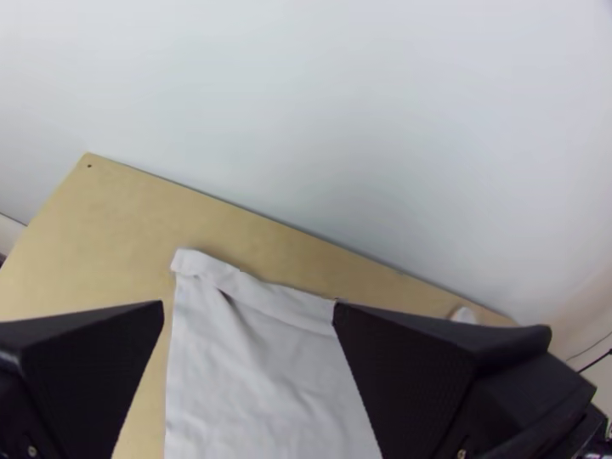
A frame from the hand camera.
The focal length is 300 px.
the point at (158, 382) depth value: 247 millimeters
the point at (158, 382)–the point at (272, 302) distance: 179 millimeters
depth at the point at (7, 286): 199 millimeters
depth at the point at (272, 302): 376 millimeters
